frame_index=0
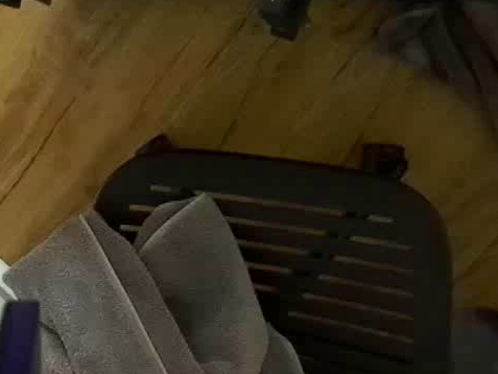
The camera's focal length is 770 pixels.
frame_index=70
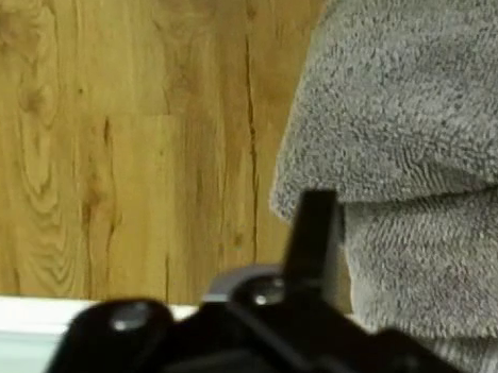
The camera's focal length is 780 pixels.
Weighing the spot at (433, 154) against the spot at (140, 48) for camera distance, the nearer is the spot at (433, 154).
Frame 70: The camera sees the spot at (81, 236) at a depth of 106 cm.
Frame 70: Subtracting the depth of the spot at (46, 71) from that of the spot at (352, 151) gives -72 cm.
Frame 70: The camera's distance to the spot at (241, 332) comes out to 11 cm.
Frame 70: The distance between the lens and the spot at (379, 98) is 31 cm.
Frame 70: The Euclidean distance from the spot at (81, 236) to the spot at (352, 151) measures 78 cm.
